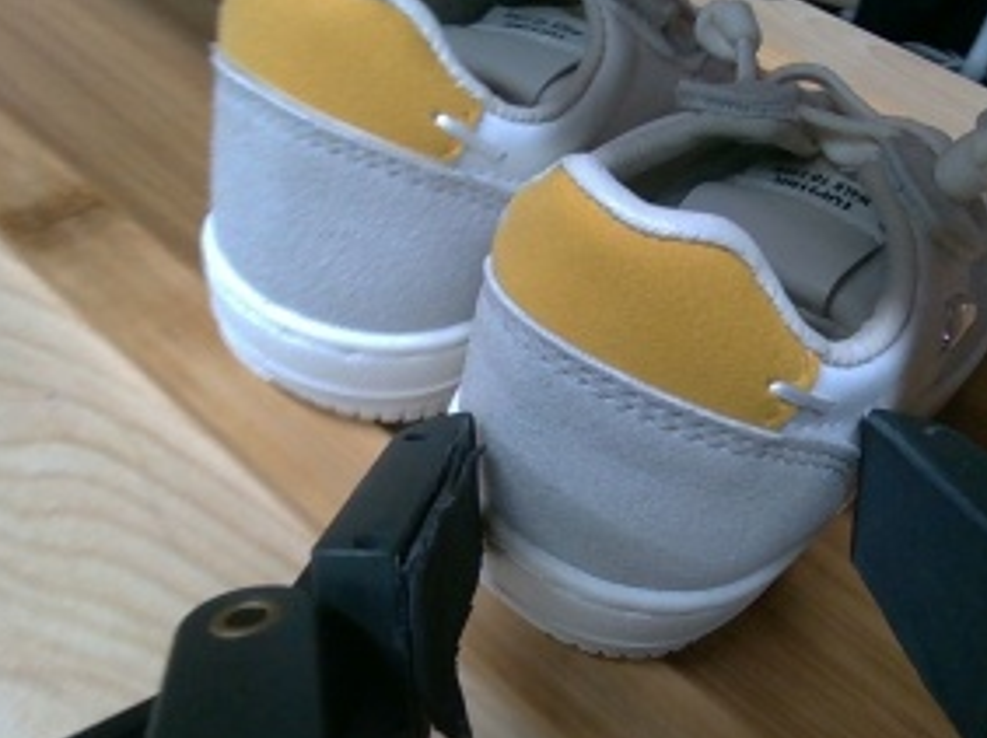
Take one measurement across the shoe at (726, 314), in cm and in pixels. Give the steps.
Real size ~ 4.6 cm
Opposite edges: (564, 161), (856, 438)
Size in the image = sqrt((856 - 564)**2 + (438 - 161)**2) = 402 px
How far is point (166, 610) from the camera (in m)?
0.12
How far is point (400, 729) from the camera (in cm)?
7.0
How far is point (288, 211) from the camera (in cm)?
12.0
